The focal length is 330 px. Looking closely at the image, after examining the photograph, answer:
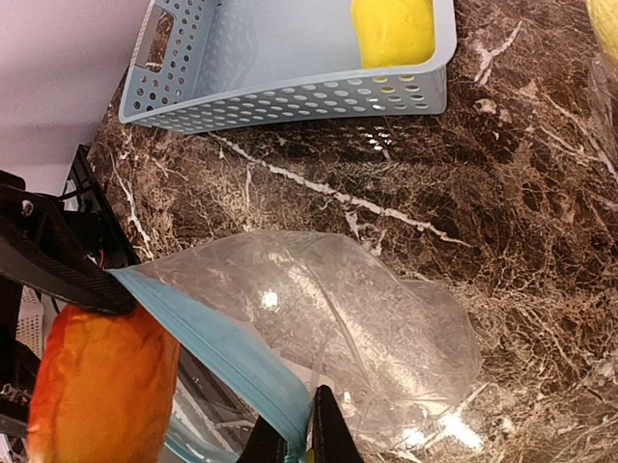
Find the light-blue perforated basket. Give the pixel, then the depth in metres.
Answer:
[290, 101], 0.218 metres

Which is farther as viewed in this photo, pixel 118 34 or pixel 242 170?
pixel 118 34

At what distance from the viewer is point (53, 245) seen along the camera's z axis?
4.08 inches

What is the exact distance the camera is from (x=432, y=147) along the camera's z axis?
21.4 cm

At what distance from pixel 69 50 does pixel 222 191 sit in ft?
1.288

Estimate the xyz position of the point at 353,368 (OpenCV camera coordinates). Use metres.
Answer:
(0.038, 0.095, 0.215)

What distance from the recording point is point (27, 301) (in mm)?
574

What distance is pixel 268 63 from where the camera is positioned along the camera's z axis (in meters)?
0.289

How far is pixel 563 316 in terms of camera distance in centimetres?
16.3

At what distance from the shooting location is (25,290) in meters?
0.595

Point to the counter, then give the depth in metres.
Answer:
[521, 193], 0.182 metres

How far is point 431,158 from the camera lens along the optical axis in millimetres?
214

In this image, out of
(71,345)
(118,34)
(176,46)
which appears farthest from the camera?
(118,34)

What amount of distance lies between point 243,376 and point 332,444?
0.092 feet

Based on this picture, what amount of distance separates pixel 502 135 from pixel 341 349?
0.186m

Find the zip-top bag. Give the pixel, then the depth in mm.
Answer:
[348,328], 222 mm

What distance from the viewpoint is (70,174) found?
20.75 inches

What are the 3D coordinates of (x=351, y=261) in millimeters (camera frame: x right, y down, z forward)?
(37, 21, 236)

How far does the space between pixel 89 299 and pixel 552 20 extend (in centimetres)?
32.0

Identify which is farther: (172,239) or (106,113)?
(106,113)
